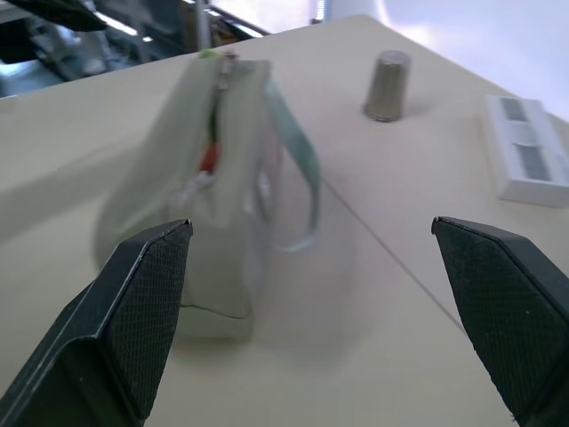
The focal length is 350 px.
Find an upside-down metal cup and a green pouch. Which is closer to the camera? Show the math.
Upside-down metal cup: pixel (387, 84), depth: about 48.7 cm
Green pouch: pixel (208, 187), depth: about 23.3 cm
Compare the depths: 23.3 < 48.7
Closer: green pouch
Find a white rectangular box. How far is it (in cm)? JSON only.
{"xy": [527, 147], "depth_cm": 42.9}
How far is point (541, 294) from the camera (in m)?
0.061
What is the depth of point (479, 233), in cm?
8.1
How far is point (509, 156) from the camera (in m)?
0.419
